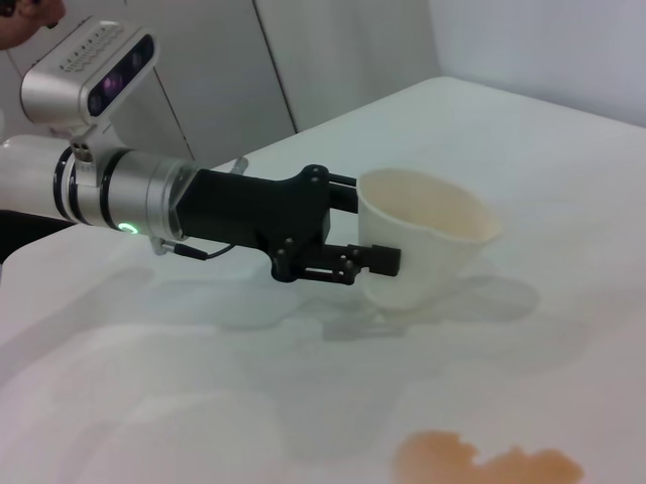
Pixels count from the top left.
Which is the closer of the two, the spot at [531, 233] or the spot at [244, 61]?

The spot at [531, 233].

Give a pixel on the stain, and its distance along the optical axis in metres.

[486, 468], 0.31 m

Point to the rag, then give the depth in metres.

The camera can't see the rag from here.

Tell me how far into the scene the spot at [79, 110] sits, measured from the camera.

0.33 m.

